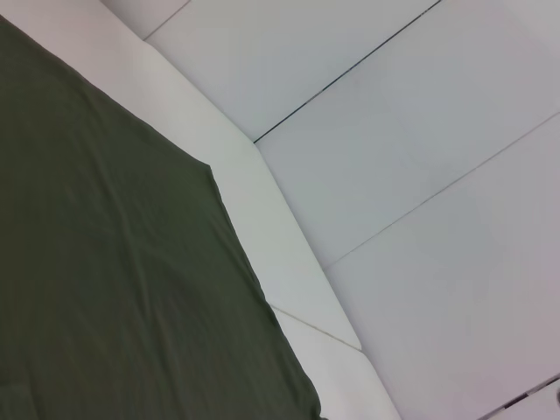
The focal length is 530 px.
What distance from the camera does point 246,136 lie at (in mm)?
1243

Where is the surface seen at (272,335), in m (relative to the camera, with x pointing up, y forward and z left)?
(-0.143, 0.625, 0.002)

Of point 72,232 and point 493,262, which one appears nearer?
point 72,232

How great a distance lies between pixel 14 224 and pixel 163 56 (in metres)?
0.717

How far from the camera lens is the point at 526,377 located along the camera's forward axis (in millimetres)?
848

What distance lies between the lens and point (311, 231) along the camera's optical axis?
1.138 metres

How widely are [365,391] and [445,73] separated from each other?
25.55 inches

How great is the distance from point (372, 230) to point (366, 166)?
0.142 metres

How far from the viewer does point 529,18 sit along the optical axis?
103.8 cm

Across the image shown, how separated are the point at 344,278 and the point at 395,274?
4.09 inches

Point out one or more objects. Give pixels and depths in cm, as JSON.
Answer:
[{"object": "shirt", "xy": [106, 280], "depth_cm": 41.1}]

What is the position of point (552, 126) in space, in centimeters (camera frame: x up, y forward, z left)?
(15.5, 95.4, -49.3)

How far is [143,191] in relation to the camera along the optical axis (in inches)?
22.17

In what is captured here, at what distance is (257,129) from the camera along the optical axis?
1.252 m

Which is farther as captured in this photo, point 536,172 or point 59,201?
point 536,172

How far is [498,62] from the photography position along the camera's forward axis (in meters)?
1.041

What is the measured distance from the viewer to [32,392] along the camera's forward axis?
0.288 metres

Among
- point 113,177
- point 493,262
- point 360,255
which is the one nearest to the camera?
point 113,177
